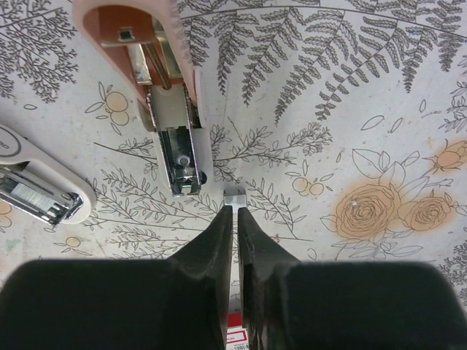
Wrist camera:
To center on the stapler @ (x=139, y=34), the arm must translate left.
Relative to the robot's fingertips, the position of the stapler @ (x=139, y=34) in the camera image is higher.
